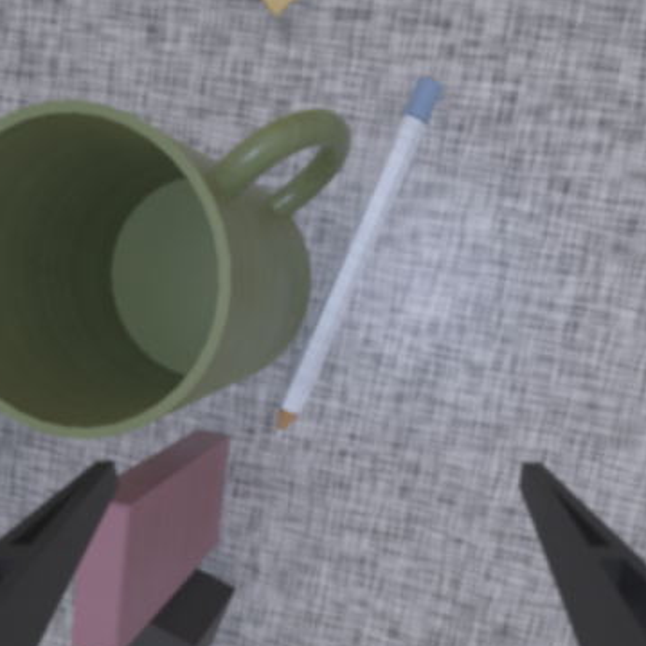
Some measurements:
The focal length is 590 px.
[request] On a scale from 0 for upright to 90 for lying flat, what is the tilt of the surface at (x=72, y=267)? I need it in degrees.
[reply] 0°.
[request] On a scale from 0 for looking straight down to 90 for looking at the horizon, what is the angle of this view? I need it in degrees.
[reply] 12°.
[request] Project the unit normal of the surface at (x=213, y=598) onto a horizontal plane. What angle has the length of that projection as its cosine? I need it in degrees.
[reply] 0°.
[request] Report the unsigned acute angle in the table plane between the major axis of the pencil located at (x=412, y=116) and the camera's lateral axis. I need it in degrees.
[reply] 66°.
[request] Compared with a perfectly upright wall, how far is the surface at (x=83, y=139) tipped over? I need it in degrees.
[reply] 0°.
